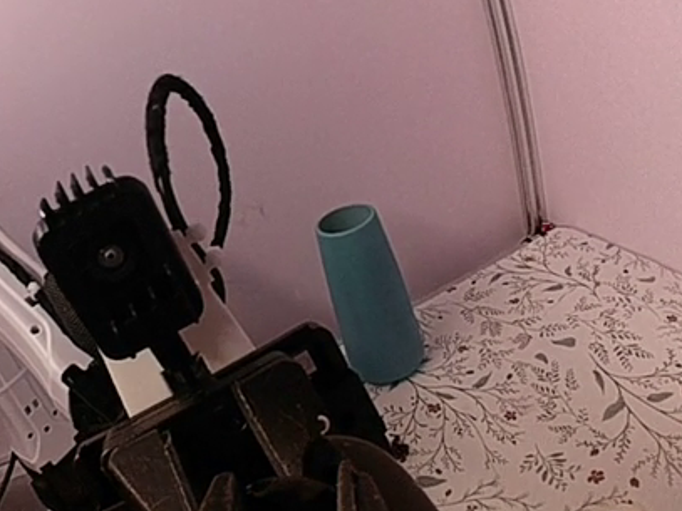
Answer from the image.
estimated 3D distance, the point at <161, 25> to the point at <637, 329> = 69 cm.
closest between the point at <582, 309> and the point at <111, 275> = The point at <111, 275>.
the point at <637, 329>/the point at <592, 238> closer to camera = The point at <637, 329>.
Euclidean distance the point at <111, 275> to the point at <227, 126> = 58 cm.
